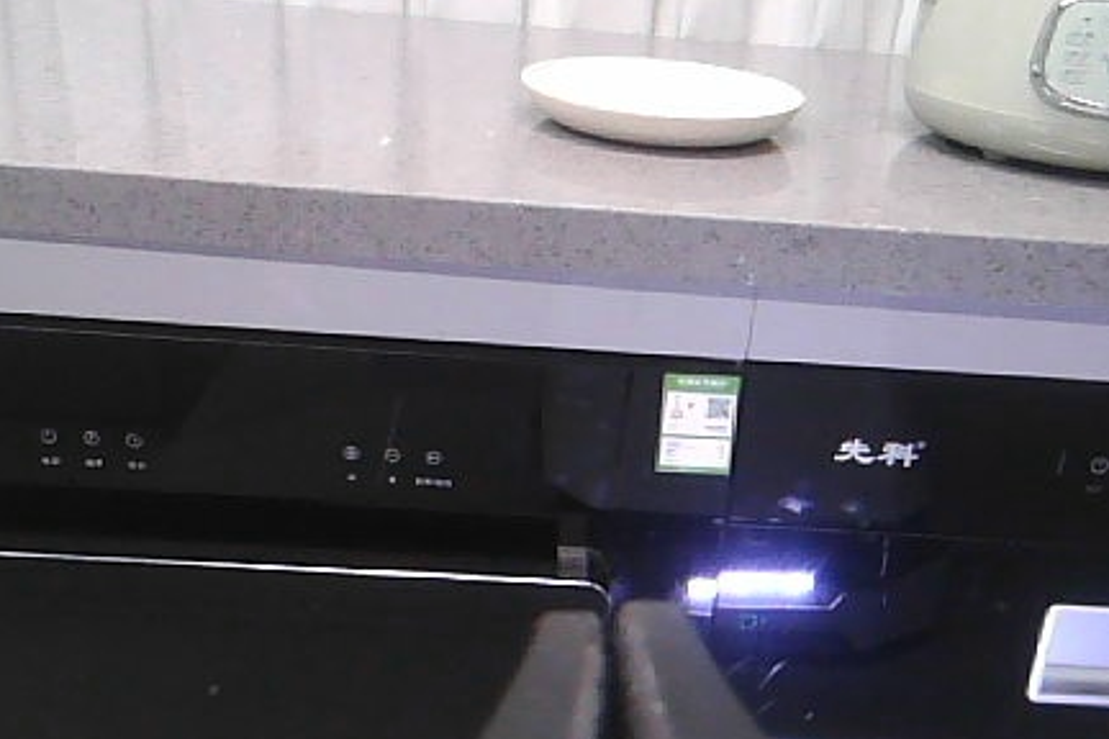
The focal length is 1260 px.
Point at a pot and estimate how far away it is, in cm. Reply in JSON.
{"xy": [1076, 62], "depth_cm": 78.4}
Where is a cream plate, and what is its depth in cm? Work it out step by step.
Position in the image: (681, 119)
Endpoints: (531, 91), (792, 113)
Size in pixels = √((792 - 531)² + (113 - 91)²) = 262 px
Real size ≈ 17.3 cm
Depth = focal length × real size / size in pixels = 1260 × 17.3 / 262 = 83.2 cm
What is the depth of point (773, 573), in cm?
80.3
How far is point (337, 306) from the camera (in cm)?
72.5
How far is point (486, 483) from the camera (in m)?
0.774
